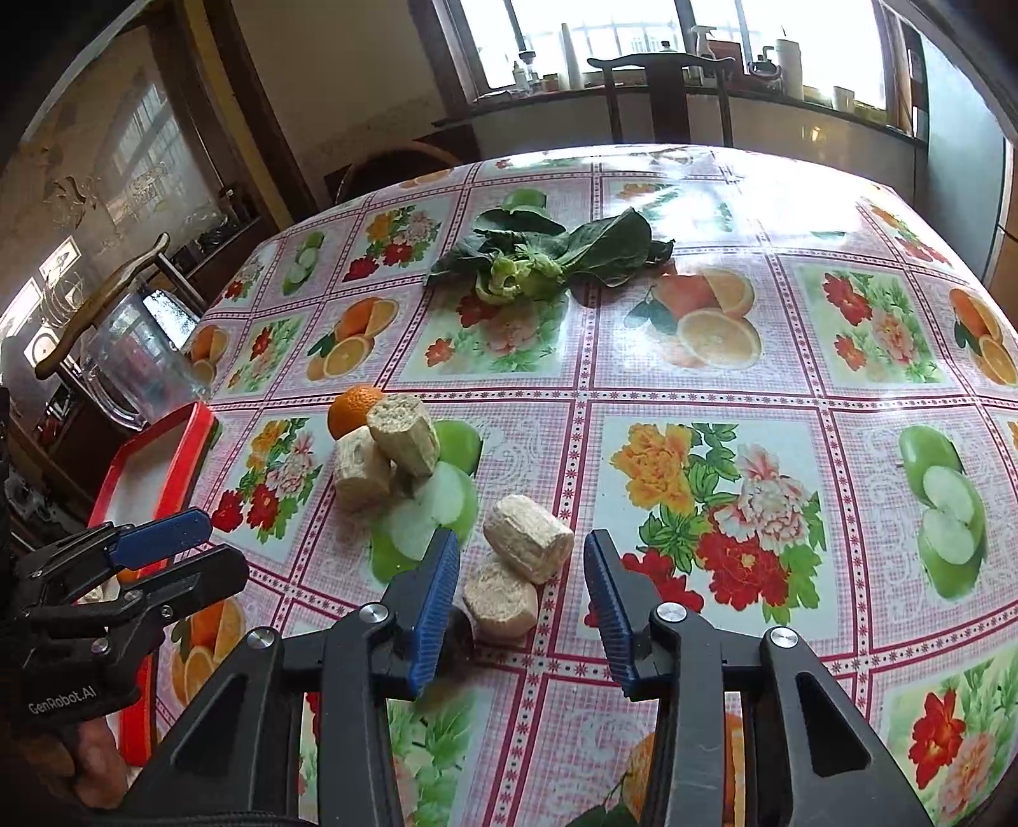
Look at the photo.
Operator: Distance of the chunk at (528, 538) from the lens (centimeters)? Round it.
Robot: 13 centimeters.
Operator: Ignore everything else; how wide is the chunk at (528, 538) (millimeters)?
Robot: 31 millimeters.
